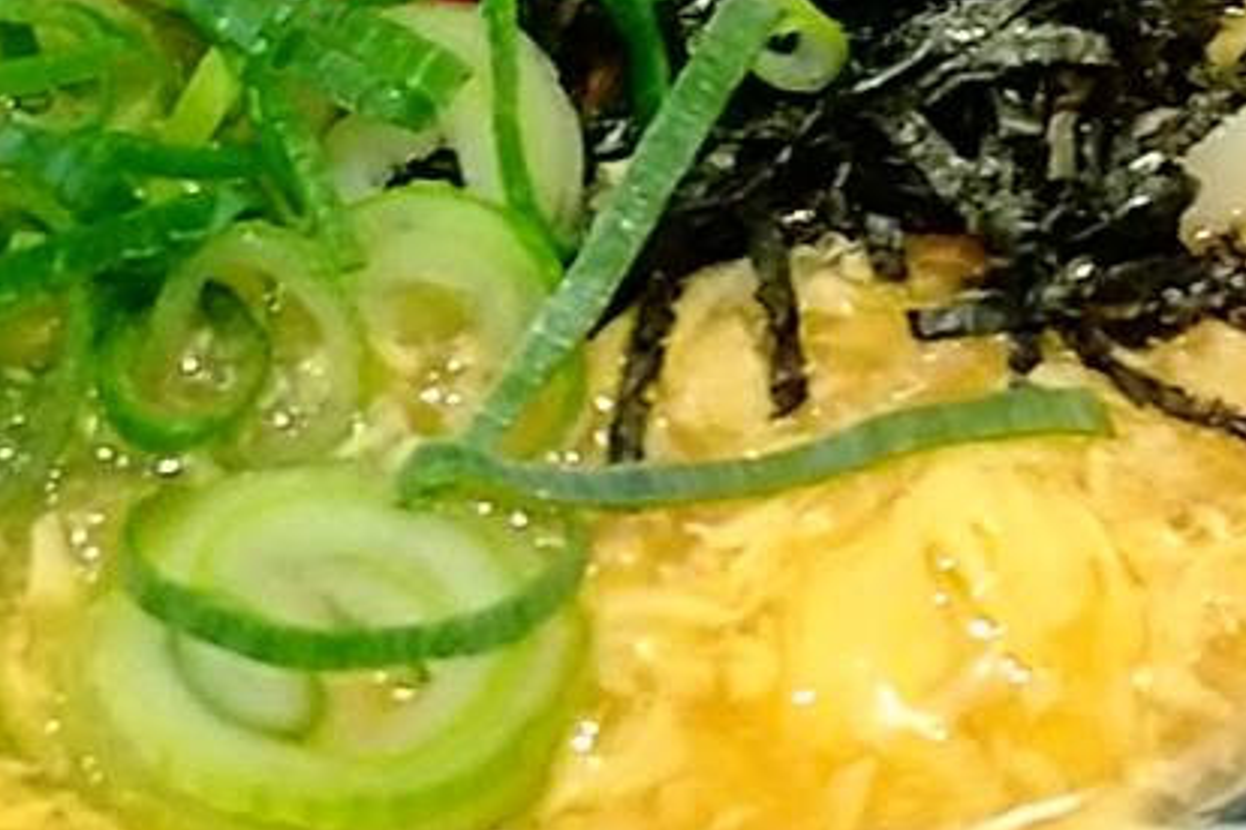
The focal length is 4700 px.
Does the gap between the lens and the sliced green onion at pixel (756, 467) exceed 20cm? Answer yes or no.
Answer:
yes
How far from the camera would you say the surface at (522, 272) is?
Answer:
That's 26.4cm.
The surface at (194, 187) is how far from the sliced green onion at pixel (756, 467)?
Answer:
Close to 3.5cm.
